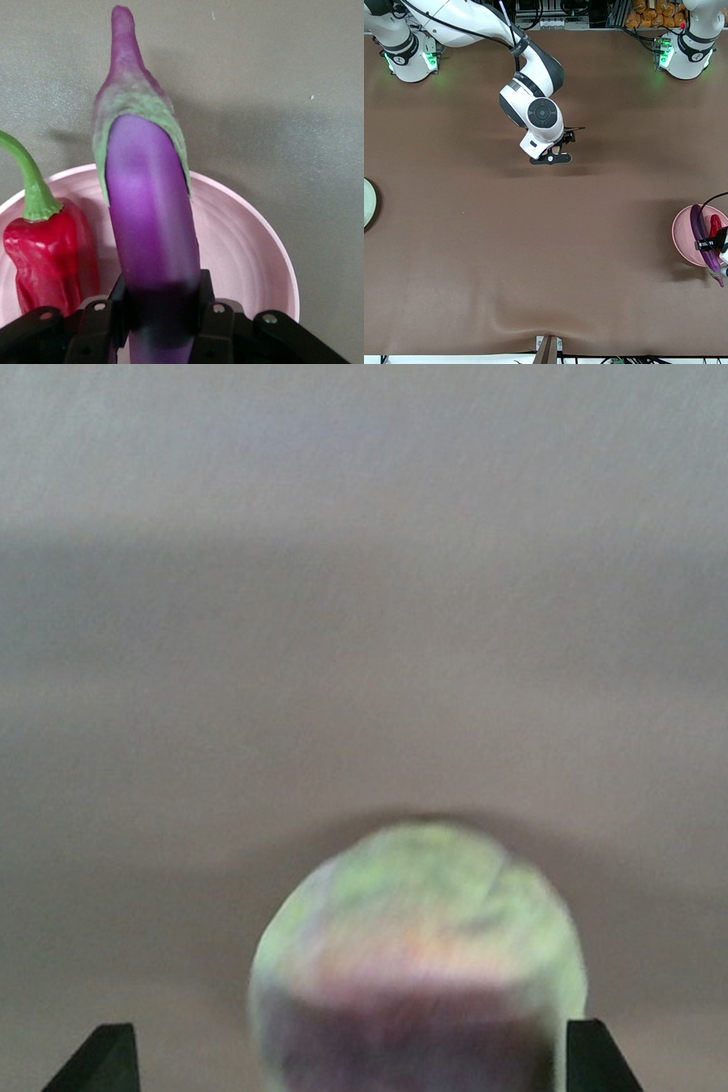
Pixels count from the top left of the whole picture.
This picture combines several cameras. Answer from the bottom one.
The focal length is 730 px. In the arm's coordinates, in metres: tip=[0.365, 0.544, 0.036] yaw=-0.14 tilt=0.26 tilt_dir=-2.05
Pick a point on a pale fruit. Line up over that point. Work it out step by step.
Pale fruit: at (417, 1001)
Where the gripper would land: (352, 1034)
Gap right in the image: about 0.015 m
Gap up in the image: about 0.019 m
Image right, in the arm's axes = (cos(yaw), sin(yaw)) = (cos(-0.14), sin(-0.14)) = (0.990, -0.140)
Image up, in the arm's axes = (-sin(yaw), cos(yaw)) = (0.140, 0.990)
Move = gap right * image right + gap up * image up = 0.015 * (0.990, -0.140) + 0.019 * (0.140, 0.990) = (0.018, 0.017) m
Target = tip + move = (0.365, 0.544) + (0.018, 0.017) = (0.383, 0.561) m
Length of the move = sqrt(0.018^2 + 0.017^2) = 0.025 m
Already lined up (within 0.02 m)? 0.025 >= 0.02, so no
